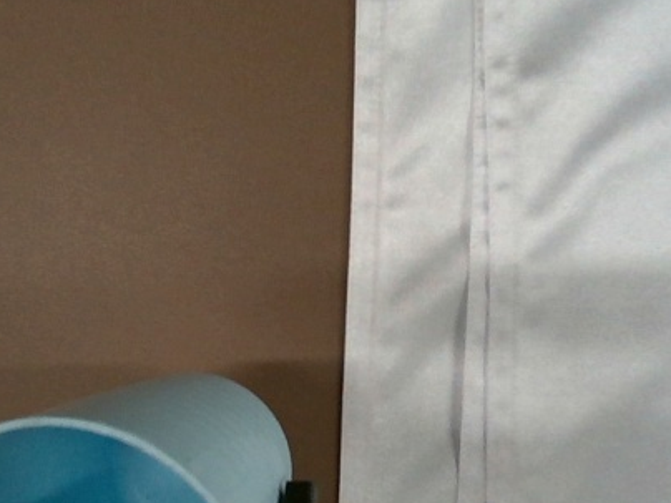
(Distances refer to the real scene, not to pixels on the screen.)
Determine the distance from point [264, 50] to point [374, 500]. No need to be exact. Say it as you would aloud.
Answer:
one hundred seventy-three millimetres
The blue cup near [100, 497] nearer to the lens than point [193, 452]?
Answer:
no
Does point [264, 50] appear closer to the camera than point [239, 468] in this picture?
Answer:
no
Guess how far point [374, 500] is from the lens. No need to be exact. Say it as you would aloud.
Answer:
two hundred thirty-seven millimetres
Distance of point [351, 384] from the lens? No need to be exact. Say it as you would aloud.
Answer:
two hundred thirty-eight millimetres
Distance of point [161, 259] from the lens? No need to be exact. Say it as you would aloud.
Answer:
two hundred thirty-nine millimetres
Depth of point [243, 126] from the viewer? No need to be exact. Say it as you would aloud.
Answer:
two hundred forty-one millimetres
